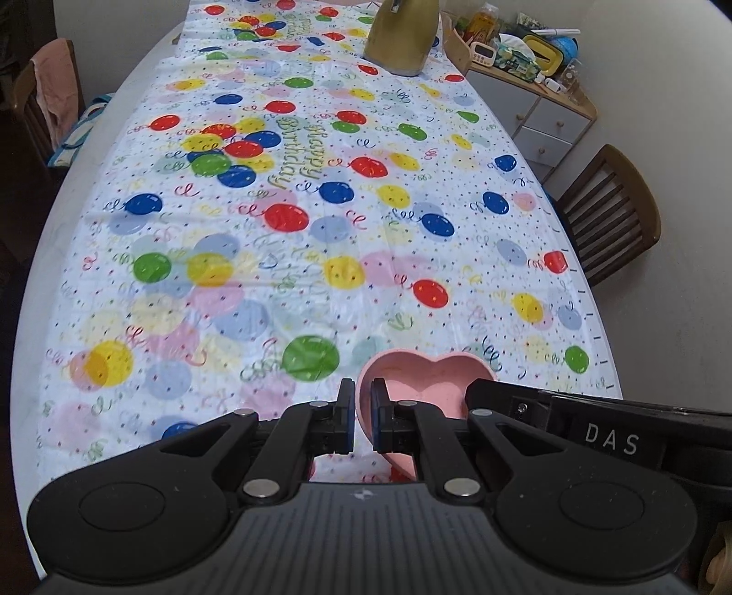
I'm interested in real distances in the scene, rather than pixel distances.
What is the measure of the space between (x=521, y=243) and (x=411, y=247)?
185 millimetres

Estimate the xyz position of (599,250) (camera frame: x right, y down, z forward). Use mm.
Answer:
(775, -178, 918)

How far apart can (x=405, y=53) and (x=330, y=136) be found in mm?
332

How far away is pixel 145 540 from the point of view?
0.126 ft

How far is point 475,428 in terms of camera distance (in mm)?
87

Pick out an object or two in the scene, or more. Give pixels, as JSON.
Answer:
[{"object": "small pink heart-shaped bowl", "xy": [428, 379]}]

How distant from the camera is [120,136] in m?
0.37

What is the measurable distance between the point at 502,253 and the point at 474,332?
0.14 m

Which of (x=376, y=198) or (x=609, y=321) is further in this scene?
(x=609, y=321)

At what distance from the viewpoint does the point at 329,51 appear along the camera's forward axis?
1.889 ft

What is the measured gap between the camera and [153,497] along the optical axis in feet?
0.16

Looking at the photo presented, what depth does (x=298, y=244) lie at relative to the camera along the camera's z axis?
0.36 meters

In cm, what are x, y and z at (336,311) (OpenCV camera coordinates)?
(-2.5, 0.7, 33.2)

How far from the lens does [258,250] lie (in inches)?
13.43

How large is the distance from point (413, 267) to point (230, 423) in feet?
1.04

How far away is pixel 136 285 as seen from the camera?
288 mm

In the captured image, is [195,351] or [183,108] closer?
[195,351]

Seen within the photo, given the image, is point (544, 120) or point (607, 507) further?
point (544, 120)
